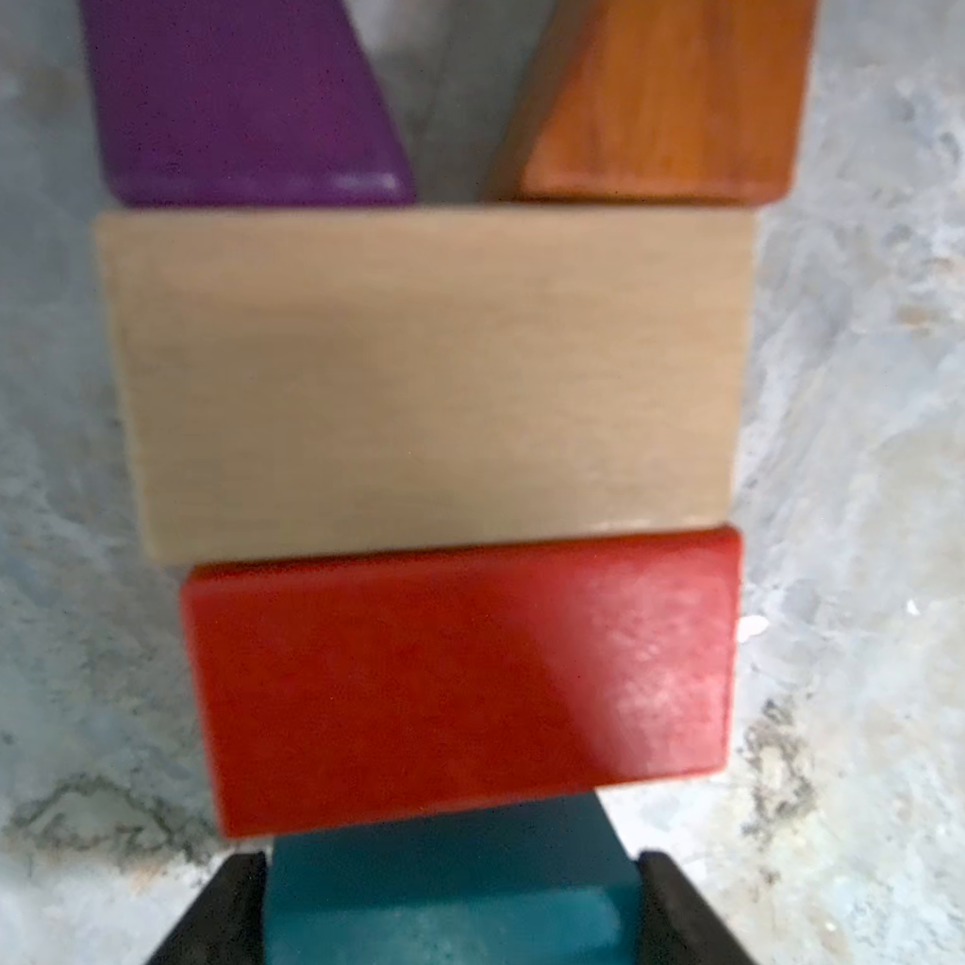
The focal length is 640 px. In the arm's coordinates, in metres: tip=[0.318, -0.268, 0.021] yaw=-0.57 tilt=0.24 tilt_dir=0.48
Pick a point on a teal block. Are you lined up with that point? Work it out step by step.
Teal block: at (438, 944)
Going straight down, the gripper lands at: (442, 882)
Offset right in the picture ≈ -0.003 m
Offset up in the picture ≈ 0.007 m (measured parallel to the ground, though from here the point appears below the landing spot)
Picture right, in the arm's axes = (cos(yaw), sin(yaw)) = (cos(-0.57), sin(-0.57)) = (0.842, -0.540)
Picture up, in the arm's axes = (-sin(yaw), cos(yaw)) = (0.540, 0.842)
Move = offset right * picture right + offset up * picture up = -0.003 * (0.842, -0.540) + 0.007 * (0.540, 0.842) = (0.001, 0.008) m
Target = tip + move = (0.318, -0.268) + (0.001, 0.008) = (0.319, -0.260) m
Length of the move = sqrt(0.001^2 + 0.008^2) = 0.008 m
Lined up (within 0.02 m)? 0.008 < 0.02, so yes
